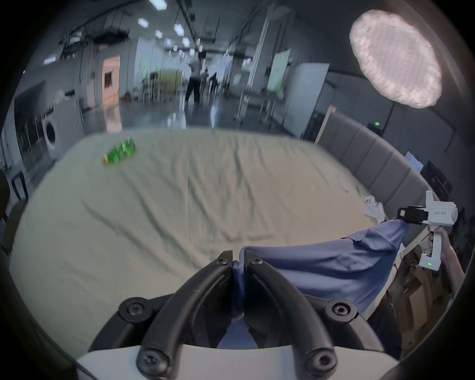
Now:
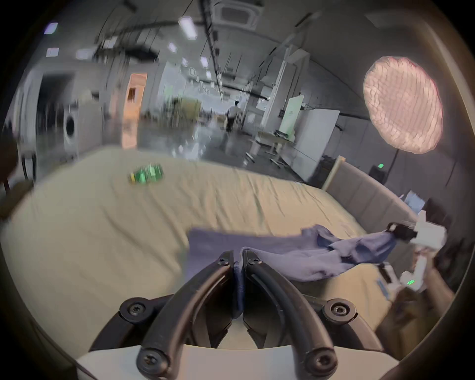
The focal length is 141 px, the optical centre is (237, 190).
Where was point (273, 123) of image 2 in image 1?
[260, 81]
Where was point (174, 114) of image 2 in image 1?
[154, 88]
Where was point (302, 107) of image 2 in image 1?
[289, 63]
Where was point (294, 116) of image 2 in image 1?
[280, 72]
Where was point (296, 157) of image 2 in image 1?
[286, 114]
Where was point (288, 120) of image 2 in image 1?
[275, 77]
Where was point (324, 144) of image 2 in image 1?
[315, 99]
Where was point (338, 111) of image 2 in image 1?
[327, 65]
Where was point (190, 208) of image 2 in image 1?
[161, 175]
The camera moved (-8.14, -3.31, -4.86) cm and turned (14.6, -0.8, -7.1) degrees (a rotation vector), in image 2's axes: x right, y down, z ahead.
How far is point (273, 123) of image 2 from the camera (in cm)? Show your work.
Same point in image 1: (260, 81)
Lens distortion: too large to triangulate
Estimated depth ≈ 544.7 cm
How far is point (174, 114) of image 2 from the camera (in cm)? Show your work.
Same point in image 1: (154, 88)
Lens distortion: too large to triangulate
Estimated depth ≈ 483.8 cm
